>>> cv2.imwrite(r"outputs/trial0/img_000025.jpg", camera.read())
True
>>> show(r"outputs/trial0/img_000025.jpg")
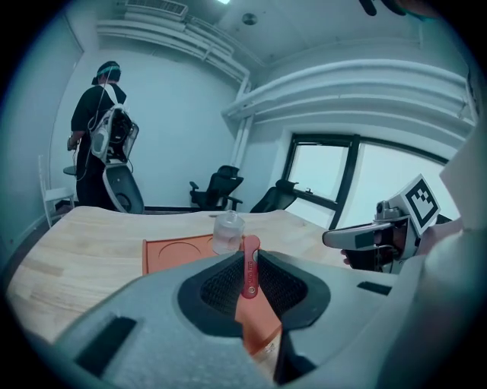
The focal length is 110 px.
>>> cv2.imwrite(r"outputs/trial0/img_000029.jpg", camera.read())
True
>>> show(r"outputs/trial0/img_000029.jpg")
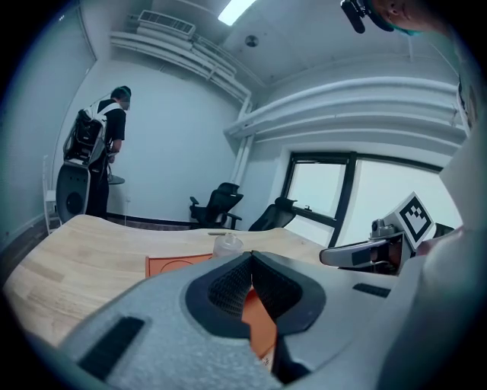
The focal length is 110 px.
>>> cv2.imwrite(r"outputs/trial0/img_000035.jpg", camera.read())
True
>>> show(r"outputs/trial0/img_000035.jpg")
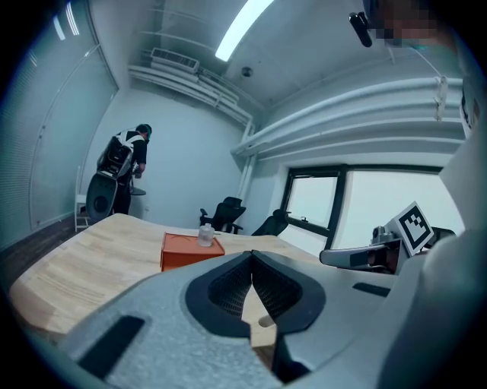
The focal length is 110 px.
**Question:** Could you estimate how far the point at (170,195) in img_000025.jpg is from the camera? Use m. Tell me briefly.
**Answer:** About 1.78 metres.

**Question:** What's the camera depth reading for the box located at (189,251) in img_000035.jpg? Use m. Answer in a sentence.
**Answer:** The box located at (189,251) in img_000035.jpg sits about 0.37 metres away.

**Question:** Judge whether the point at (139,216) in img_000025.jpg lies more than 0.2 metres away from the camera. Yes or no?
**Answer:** Yes

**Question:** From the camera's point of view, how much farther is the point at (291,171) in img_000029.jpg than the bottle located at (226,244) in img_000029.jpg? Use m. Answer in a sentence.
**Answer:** The point at (291,171) in img_000029.jpg is 1.50 metres farther back.

